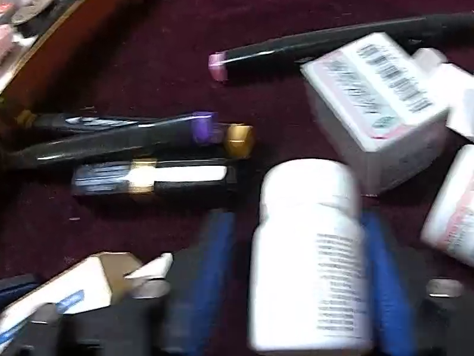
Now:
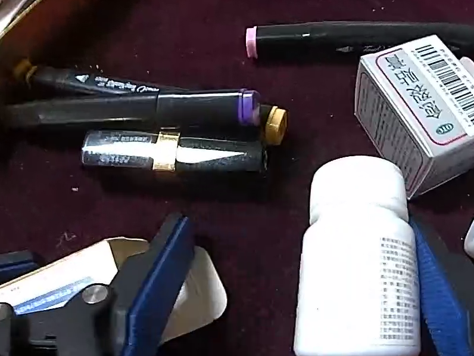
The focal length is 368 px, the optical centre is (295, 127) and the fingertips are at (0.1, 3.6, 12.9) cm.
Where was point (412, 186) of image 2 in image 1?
[368, 182]
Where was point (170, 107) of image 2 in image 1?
[143, 136]
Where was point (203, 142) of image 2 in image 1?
[178, 164]
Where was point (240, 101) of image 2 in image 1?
[194, 123]
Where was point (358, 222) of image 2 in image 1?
[301, 221]
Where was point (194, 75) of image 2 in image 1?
[180, 104]
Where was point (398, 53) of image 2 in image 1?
[337, 56]
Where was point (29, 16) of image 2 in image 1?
[27, 67]
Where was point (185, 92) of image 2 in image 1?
[156, 121]
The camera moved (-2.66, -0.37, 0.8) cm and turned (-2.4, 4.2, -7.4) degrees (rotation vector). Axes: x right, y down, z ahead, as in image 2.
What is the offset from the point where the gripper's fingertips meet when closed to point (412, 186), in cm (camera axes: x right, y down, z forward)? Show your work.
In image 1: (368, 182)
Lens distortion: small
With the camera's turn undone = (368, 182) rotated by (2.4, -4.2, 7.4) degrees = (334, 173)
Parallax in x = 334 - 412 = -78 px
Pixels from centre = 334 - 295 = 39 px
Depth = (focal length * move right - pixels from centre * move ahead) / parallax = (368 * (-2.66) - 39 * 0.8) / (-78) = (-978.88 - 31.2) / (-78) = -1010.08 / (-78) = 12.9 cm
Right of the camera ~ 4.3 cm
Down from the camera ~ 2.2 cm
From the fingertips = (right, down, depth) - fingertips = (4.3, 2.2, 12.9) - (0.1, 3.6, 12.9) = (4.2, -1.4, 0.0) cm
If I closed now, would that point be between the fingertips? maybe
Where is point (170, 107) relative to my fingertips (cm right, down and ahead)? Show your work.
In image 1: (143, 136)
Lens distortion: too large to triangulate
Depth by eye ~ 12.7 cm
Right of the camera ~ -4.5 cm
Down from the camera ~ -0.8 cm
From the fingertips = (right, down, depth) - fingertips = (-4.5, -0.8, 12.7) - (0.1, 3.6, 12.9) = (-4.6, -4.4, -0.2) cm
If I closed now, would that point be between the fingertips? no
